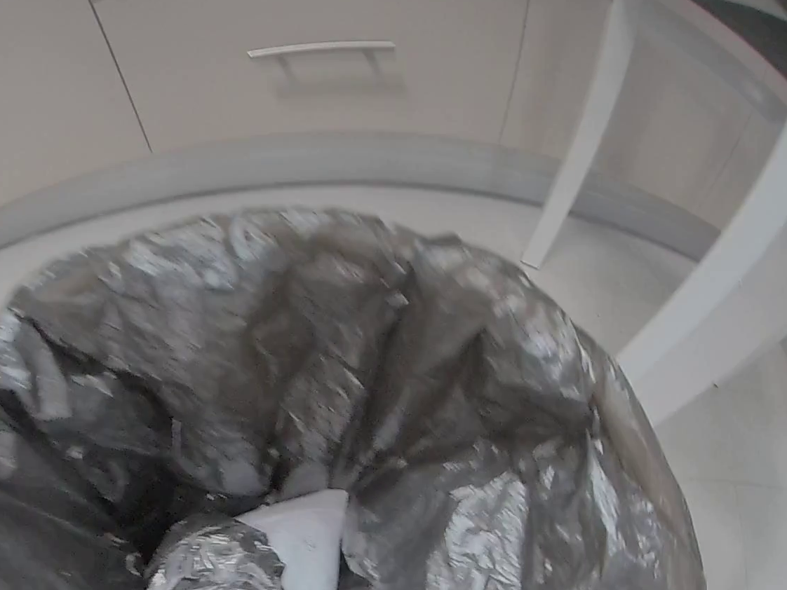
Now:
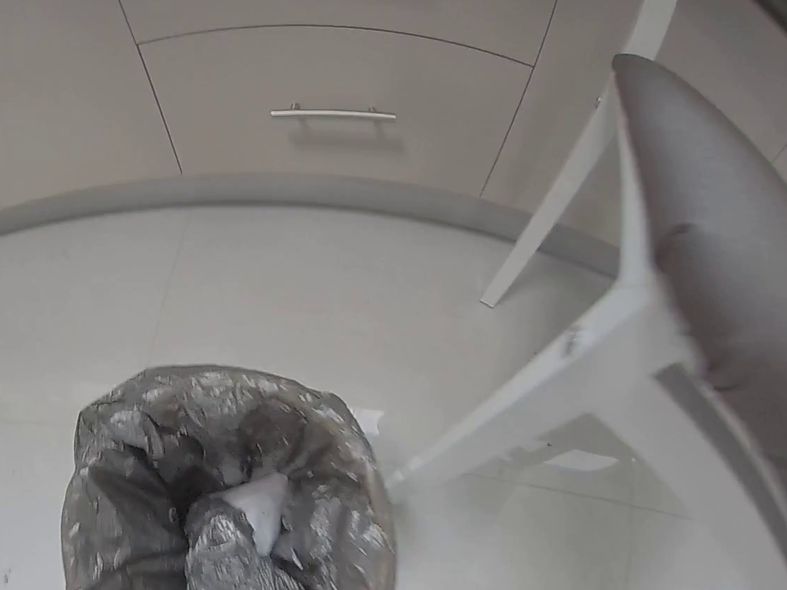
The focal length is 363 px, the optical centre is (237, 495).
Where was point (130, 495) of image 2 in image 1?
[20, 521]
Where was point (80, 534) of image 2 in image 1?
out of view
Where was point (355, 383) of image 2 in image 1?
hidden
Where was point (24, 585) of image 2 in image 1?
out of view
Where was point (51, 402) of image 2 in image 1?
hidden
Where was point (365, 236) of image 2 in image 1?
[374, 208]
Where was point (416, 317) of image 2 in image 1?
hidden
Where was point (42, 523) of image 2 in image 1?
out of view
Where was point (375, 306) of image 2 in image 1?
hidden
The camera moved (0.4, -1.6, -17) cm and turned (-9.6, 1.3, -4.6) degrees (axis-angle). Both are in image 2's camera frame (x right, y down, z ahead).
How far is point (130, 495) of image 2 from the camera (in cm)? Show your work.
In image 1: (20, 521)
Lens distortion: too large to triangulate
Estimated depth ≈ 28.3 cm
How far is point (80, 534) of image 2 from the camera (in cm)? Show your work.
In image 1: out of view, so can't triangulate
Estimated depth ≈ 25.4 cm
